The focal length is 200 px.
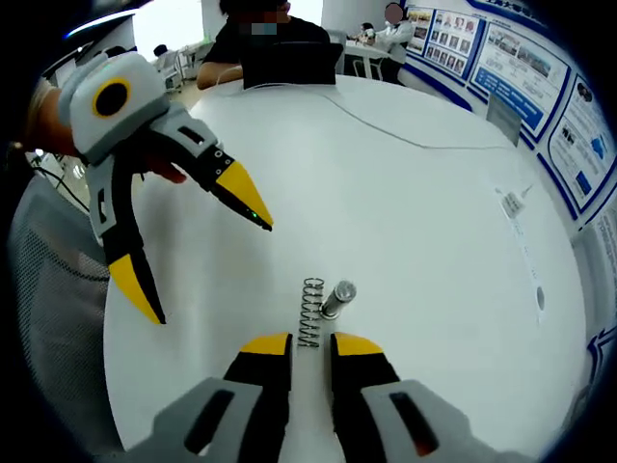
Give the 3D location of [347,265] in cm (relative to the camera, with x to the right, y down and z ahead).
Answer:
(3.0, 2.3, 16.8)

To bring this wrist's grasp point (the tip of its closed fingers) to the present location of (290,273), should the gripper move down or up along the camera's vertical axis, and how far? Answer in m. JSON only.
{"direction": "up", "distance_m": 0.033}

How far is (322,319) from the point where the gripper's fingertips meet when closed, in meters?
0.020

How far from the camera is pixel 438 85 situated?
72.22 inches

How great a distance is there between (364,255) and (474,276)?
0.136 m

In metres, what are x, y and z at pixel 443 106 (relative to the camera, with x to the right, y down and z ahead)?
(0.427, -0.425, 0.449)

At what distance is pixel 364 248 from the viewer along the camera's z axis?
0.582 ft

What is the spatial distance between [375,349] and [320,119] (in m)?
0.323

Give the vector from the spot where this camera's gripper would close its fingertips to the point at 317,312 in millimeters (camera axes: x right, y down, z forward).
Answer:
(0, -6, 21)

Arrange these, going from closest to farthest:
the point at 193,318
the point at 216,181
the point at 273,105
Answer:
the point at 216,181, the point at 193,318, the point at 273,105

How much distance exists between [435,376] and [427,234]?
142 millimetres

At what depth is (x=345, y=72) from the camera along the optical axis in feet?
5.060

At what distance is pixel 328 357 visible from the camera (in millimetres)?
130

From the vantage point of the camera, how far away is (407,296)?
0.156 metres

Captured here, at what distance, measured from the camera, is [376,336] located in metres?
0.139

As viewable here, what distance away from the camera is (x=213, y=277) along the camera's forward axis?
0.154 m

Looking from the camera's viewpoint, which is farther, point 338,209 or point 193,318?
point 338,209

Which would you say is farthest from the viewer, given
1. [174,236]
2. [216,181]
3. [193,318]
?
[174,236]

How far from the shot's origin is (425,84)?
2065 mm

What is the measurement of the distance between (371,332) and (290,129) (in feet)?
0.904

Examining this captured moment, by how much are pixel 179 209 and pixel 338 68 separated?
1079mm

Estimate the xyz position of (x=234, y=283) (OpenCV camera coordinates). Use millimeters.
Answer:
(-62, 36, 154)

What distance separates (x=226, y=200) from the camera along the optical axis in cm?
12.5

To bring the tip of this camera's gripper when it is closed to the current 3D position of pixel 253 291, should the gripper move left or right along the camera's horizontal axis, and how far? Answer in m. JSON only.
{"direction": "left", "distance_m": 0.050}

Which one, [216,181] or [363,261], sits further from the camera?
[363,261]

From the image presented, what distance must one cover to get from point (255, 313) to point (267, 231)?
0.073m

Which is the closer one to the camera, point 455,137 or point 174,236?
point 174,236
